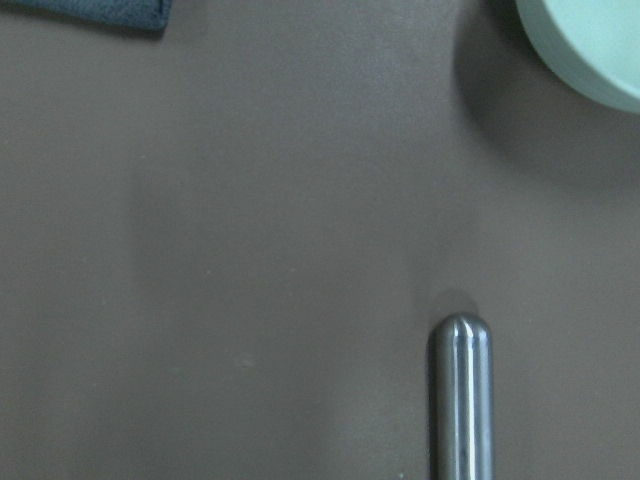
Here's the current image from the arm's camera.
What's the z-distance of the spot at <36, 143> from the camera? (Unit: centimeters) Close to 22 centimeters.
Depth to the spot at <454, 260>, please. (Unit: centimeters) It's roughly 22 centimeters from the lens.
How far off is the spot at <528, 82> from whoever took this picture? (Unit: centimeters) The depth is 22 centimeters.
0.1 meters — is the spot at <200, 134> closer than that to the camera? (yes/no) No
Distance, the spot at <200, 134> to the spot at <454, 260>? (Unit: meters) ~0.14 meters
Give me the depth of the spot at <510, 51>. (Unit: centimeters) Depth: 22 centimeters.
